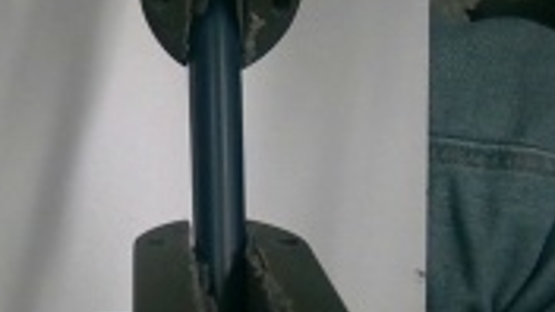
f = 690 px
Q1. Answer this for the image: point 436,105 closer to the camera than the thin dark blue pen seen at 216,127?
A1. no

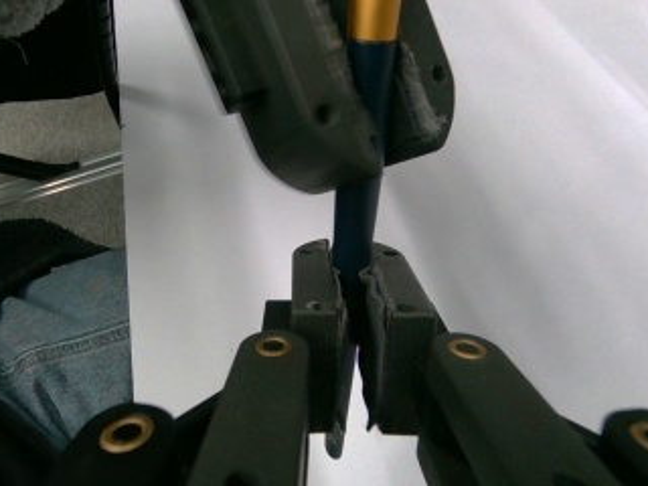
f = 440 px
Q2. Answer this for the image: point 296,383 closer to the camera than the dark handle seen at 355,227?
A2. yes

